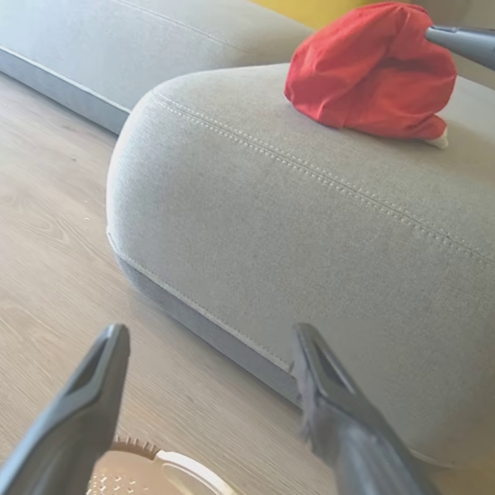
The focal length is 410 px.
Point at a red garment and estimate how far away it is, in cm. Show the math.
Position in the image: (370, 77)
Opposite edges: (295, 51), (454, 81)
Apparent span = √((454 - 295)² + (81 - 51)²) = 162 px
Real span ≈ 15.9 cm
Distance from the camera = focal length · real span / apparent span = 410 · 15.9 / 162 = 40.2 cm
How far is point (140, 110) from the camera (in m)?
0.489
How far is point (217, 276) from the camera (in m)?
0.493
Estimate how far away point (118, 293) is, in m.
0.691
